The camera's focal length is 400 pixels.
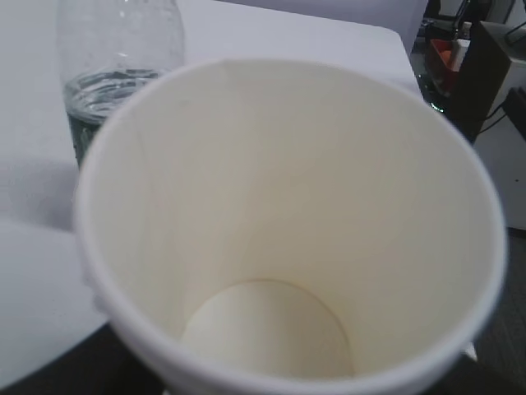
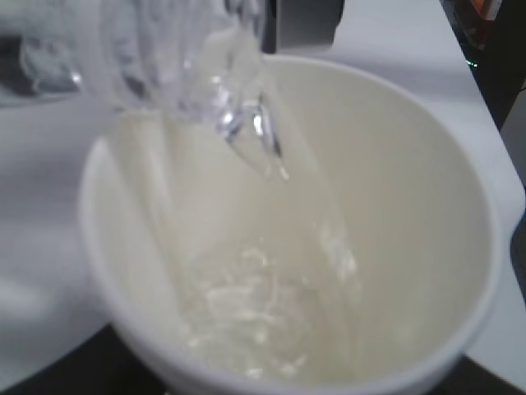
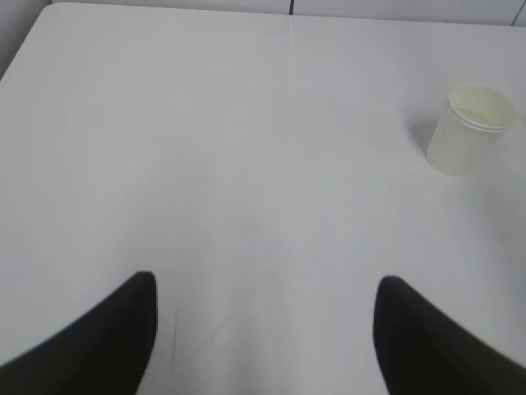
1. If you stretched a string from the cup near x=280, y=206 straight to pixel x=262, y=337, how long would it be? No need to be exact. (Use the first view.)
About 5 cm
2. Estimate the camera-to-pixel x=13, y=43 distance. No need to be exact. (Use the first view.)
About 43 cm
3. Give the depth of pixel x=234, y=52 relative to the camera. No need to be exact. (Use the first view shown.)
About 47 cm
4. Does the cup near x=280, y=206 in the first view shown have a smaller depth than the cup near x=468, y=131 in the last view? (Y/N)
Y
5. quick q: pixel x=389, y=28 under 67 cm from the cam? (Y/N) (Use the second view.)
Y
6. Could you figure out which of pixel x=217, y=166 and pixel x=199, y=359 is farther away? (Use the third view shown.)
Pixel x=217, y=166
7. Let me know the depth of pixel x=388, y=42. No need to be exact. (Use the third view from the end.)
About 56 cm
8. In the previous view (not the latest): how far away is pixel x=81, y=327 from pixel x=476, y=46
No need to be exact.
About 172 cm
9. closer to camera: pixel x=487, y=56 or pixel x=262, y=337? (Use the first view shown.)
Pixel x=262, y=337
